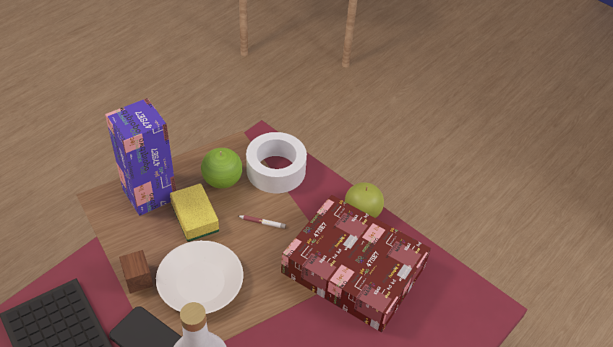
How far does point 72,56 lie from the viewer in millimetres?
2578

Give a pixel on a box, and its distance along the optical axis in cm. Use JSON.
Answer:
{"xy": [142, 155], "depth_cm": 118.4}

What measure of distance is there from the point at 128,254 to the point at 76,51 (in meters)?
1.623

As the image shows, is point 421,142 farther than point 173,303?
Yes

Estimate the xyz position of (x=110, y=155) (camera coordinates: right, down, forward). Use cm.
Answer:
(-63.3, -5.9, 227.5)

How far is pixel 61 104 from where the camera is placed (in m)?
2.413

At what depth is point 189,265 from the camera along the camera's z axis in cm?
122.0

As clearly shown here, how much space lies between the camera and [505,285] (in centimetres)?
202.6

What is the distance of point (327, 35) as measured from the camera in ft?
8.956

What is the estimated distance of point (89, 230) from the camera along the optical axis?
207.9 cm

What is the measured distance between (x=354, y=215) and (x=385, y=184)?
3.368 ft

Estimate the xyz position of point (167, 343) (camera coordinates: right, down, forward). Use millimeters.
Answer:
(-221, 269, 1119)

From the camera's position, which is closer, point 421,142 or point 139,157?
point 139,157

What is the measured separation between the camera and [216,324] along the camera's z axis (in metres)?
1.154

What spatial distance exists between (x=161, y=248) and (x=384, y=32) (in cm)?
174.9

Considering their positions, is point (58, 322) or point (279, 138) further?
point (279, 138)

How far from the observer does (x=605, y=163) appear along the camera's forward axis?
7.745ft

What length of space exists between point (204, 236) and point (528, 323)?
3.593 ft
